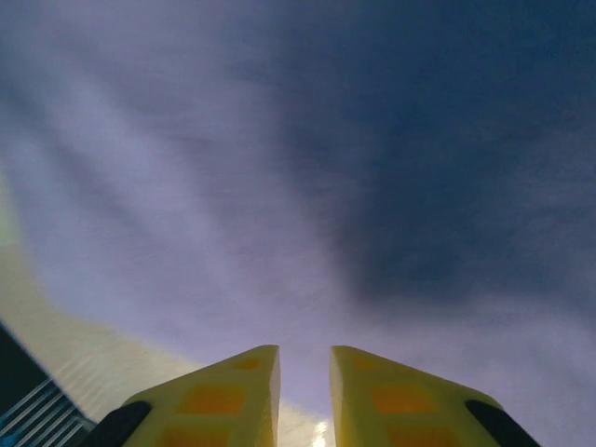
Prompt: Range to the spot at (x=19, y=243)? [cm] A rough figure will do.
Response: 31

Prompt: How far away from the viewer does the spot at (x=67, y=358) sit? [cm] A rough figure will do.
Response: 46

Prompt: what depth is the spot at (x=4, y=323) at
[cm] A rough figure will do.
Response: 55

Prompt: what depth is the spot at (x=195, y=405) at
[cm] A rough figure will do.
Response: 7

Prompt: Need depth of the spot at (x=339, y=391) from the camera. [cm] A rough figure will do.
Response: 7

